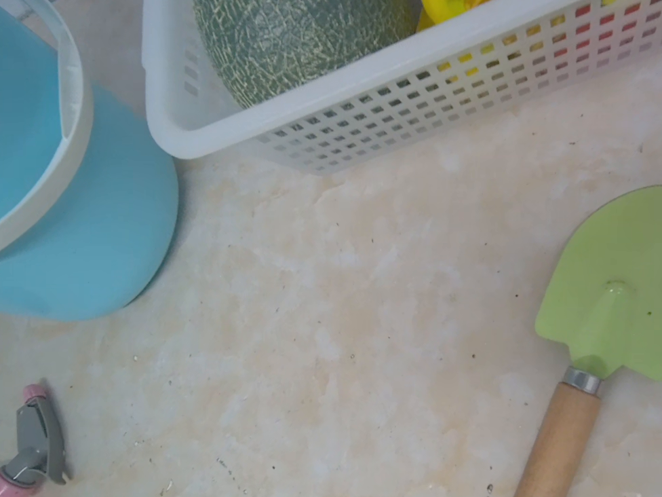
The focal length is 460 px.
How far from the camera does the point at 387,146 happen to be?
11.67 inches

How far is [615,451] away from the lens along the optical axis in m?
0.19

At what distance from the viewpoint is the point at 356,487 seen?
0.853 feet

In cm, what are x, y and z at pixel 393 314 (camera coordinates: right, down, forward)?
(4.0, 3.9, 28.0)

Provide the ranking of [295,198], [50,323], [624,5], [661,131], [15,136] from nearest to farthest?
1. [624,5]
2. [661,131]
3. [15,136]
4. [295,198]
5. [50,323]

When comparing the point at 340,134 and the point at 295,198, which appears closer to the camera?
the point at 340,134

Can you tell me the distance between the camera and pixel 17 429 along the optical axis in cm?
41.6

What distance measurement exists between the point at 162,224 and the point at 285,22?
0.629 feet

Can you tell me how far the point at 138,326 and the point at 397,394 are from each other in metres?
0.23

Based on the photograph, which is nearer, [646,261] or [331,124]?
[646,261]

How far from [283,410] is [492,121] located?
0.22 meters

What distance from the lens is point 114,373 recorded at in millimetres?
401

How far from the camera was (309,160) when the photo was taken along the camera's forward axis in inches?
11.87

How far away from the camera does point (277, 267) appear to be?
1.118 feet

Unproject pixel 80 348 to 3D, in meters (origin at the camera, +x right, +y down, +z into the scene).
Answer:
(-0.206, 0.083, 0.433)

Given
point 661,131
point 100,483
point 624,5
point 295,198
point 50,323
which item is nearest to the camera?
point 624,5

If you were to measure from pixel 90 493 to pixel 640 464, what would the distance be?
39.4 cm

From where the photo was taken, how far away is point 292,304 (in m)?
0.33

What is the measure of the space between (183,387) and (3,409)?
8.60 inches

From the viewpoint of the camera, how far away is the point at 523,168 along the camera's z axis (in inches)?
10.32

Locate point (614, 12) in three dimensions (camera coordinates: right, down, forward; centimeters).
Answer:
(12.5, -9.6, 19.5)

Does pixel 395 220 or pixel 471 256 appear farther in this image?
pixel 395 220

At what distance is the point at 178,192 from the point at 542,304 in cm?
29.1
